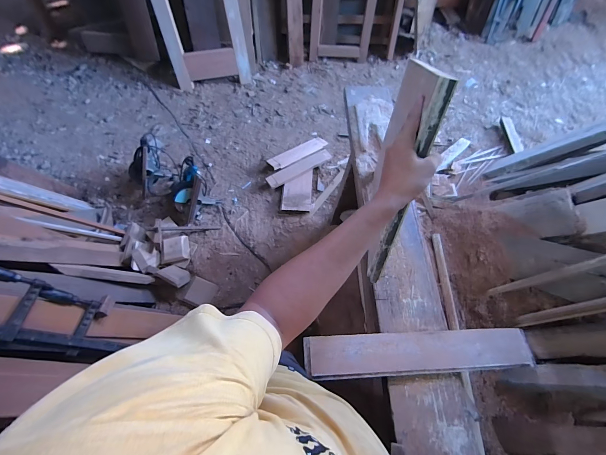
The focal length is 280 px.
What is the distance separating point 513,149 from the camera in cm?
188.8

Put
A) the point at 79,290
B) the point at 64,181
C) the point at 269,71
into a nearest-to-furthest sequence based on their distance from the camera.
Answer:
the point at 79,290
the point at 64,181
the point at 269,71

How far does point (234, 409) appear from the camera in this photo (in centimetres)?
19.6

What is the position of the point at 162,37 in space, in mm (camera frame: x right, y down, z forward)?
(-983, -1332, 1984)

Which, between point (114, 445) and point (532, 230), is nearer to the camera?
point (114, 445)

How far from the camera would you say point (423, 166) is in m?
0.403

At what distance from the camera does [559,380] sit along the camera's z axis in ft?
3.179

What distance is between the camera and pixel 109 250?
132.5cm

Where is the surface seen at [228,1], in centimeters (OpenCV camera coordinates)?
(-50.4, -151.9, 190.8)

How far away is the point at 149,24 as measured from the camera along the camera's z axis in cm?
203.5

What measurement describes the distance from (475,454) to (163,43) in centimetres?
267.7

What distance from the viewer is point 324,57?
7.693ft

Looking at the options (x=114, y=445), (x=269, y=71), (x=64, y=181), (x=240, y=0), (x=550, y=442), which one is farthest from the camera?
(x=269, y=71)

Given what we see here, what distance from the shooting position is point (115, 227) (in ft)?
5.142

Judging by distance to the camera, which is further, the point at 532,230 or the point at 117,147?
the point at 117,147

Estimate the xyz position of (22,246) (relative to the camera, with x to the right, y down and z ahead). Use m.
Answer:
(-0.953, 0.066, 0.962)

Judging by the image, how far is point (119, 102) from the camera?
81.14 inches

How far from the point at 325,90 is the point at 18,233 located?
6.572ft

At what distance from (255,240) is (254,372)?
4.539 ft

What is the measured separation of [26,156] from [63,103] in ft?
1.675

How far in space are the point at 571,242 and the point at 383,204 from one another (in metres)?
1.190

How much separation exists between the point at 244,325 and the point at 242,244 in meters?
1.330
